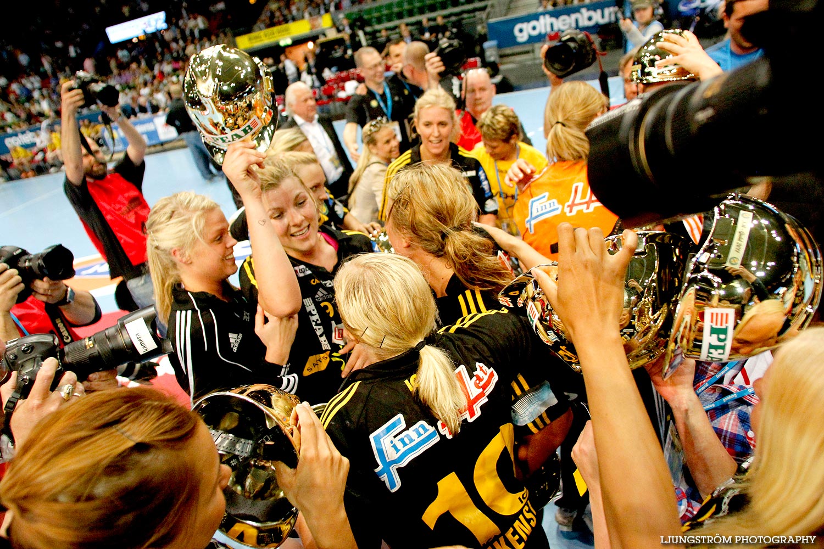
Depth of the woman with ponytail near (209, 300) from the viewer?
1.56 meters
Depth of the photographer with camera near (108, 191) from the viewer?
2.75 meters
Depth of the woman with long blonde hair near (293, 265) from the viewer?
1.74 meters
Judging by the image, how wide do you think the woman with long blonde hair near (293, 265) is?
0.38 meters
